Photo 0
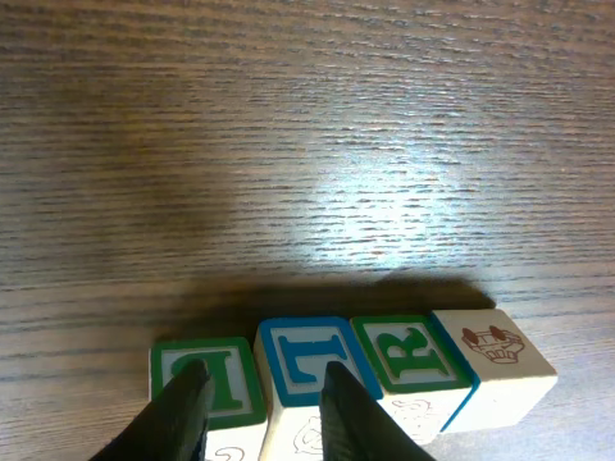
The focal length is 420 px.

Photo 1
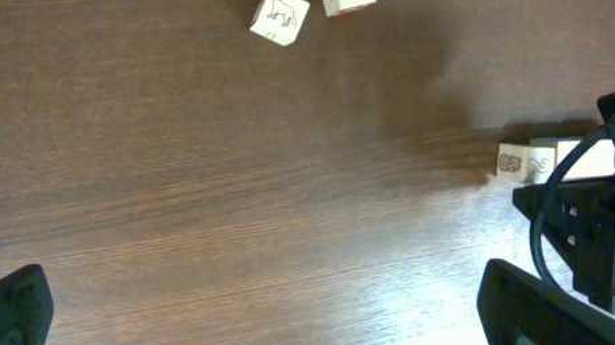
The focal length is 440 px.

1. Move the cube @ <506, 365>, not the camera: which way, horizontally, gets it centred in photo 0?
Left
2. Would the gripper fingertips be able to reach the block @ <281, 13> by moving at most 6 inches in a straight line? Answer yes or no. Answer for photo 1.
No
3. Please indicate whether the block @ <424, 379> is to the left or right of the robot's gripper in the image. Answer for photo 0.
Right
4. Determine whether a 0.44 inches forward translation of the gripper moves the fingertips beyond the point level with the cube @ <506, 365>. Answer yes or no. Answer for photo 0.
No
